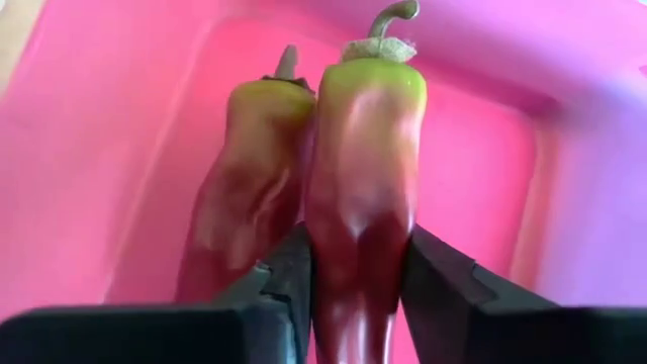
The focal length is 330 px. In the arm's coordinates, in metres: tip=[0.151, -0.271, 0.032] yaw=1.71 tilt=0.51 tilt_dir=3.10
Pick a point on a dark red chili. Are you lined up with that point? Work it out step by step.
Dark red chili: at (364, 172)
Where the gripper would land: (355, 238)
Offset right in the image ~ -0.003 m
Offset up in the image ~ 0.018 m
Image right, in the arm's axes = (cos(yaw), sin(yaw)) = (cos(1.71), sin(1.71)) = (-0.139, 0.990)
Image up, in the arm's axes = (-sin(yaw), cos(yaw)) = (-0.990, -0.139)
Move = offset right * image right + offset up * image up = -0.003 * (-0.139, 0.990) + 0.018 * (-0.990, -0.139) = (-0.017, -0.005) m
Goal = tip + move = (0.151, -0.271) + (-0.017, -0.005) = (0.134, -0.276) m
Distance to move = sqrt((-0.017)**2 + (-0.005)**2) = 0.018 m
Lined up (within 0.02 m)? 0.018 < 0.02, so yes
